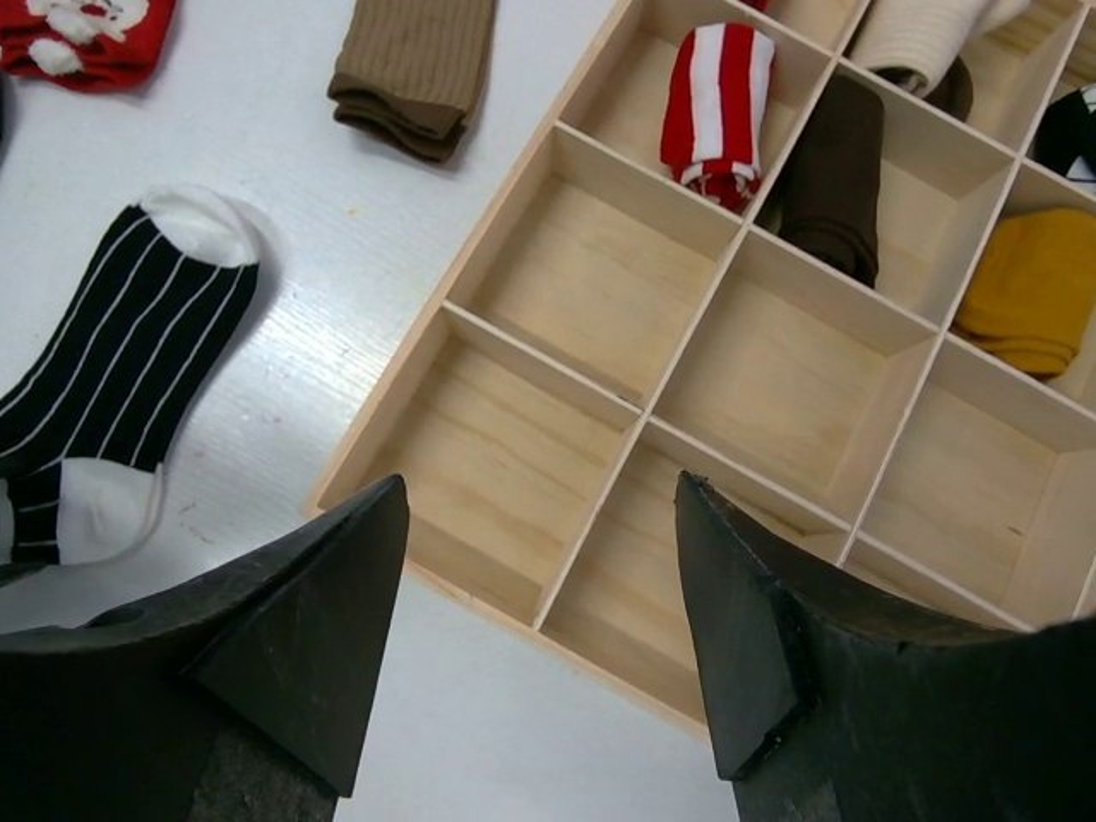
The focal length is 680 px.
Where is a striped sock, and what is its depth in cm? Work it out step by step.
Position in the image: (93, 415)
Opposite edges: (35, 561), (194, 187)
Size in the image = sqrt((194 - 35)**2 + (561 - 187)**2) = 406 px
Real size ~ 19.8 cm
Distance = focal length * real size / size in the image = 680 * 19.8 / 406 = 33.2 cm
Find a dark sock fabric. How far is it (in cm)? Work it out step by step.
Position in the image: (831, 175)
Opposite edges: (783, 179), (879, 183)
Size in the image = sqrt((879 - 783)**2 + (183 - 179)**2) = 96 px
Real size ~ 4.8 cm
Distance = focal length * real size / size in the image = 680 * 4.8 / 96 = 34.0 cm
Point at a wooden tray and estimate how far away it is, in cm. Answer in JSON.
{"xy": [622, 334], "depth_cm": 36.2}
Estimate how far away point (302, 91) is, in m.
0.38
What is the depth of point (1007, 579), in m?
0.35
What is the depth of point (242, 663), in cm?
7.6
